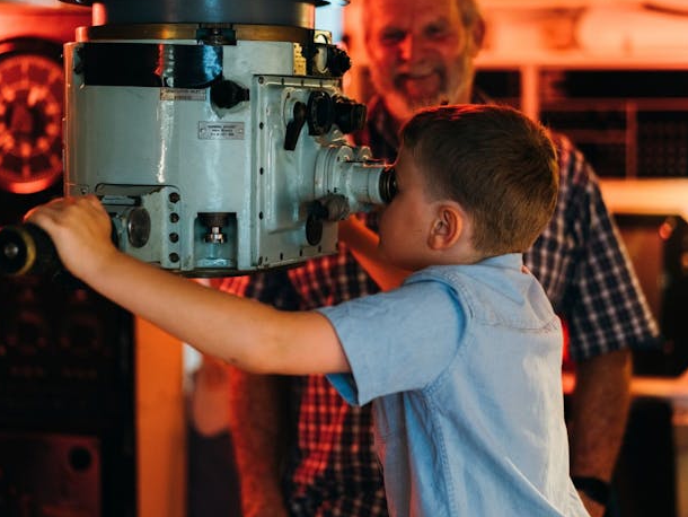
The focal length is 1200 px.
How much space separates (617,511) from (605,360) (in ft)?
1.49

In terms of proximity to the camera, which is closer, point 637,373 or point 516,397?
point 516,397

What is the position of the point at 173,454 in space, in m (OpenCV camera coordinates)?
(-0.48, 0.55, 3.35)

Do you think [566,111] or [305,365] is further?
[566,111]

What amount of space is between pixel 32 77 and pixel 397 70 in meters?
0.84

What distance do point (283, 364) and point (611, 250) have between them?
1.27 metres

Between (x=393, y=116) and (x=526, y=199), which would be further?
(x=393, y=116)

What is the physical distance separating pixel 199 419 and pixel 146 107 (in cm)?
243

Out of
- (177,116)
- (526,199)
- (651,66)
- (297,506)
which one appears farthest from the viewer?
(651,66)

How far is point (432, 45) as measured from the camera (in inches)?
93.7

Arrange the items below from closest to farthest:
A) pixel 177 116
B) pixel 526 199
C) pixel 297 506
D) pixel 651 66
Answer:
pixel 177 116
pixel 526 199
pixel 297 506
pixel 651 66

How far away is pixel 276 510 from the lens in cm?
228

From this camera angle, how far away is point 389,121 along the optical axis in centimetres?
237

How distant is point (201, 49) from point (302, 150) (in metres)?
0.17

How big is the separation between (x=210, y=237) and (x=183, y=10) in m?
0.24

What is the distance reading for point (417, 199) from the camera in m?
1.48

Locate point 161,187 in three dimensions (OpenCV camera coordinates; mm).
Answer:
(-192, -74, 1258)

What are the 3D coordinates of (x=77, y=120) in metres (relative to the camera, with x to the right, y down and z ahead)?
(-0.29, -0.15, 1.30)

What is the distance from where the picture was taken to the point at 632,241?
3591 mm

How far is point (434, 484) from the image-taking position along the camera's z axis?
4.76 feet

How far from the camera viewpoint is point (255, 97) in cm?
128

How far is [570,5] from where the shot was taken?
3.60 m

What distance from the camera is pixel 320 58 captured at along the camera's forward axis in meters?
1.38
